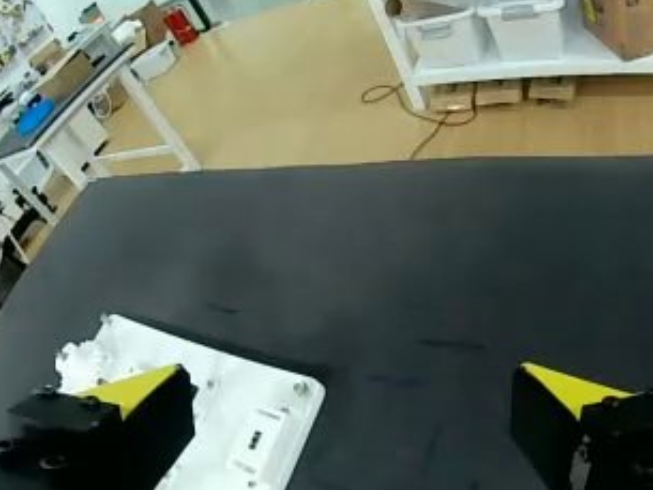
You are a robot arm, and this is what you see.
Question: Report the depth value at the board at (257, 433). Measure in cm. Return JSON.
Answer: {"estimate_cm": 28.2}

Question: Estimate the distance from the camera to pixel (626, 3). Measure in cm. Return JSON.
Answer: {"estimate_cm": 96.6}

Question: Tell me how far into the scene pixel (174, 480) sits, measured from the camera. Measure in cm. Return JSON.
Answer: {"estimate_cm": 30.7}

Question: Find out if pixel (123, 146) is farther than 570 cm from the camera
Return JSON.
Answer: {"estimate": false}

Question: camera to pixel (557, 189) distance pls
Measure in cm. Return JSON.
Answer: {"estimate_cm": 32.4}

Question: Any idea how far the board at (257, 433) is from pixel (223, 268)? Measure in cm. Return JSON.
Answer: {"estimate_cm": 20.4}

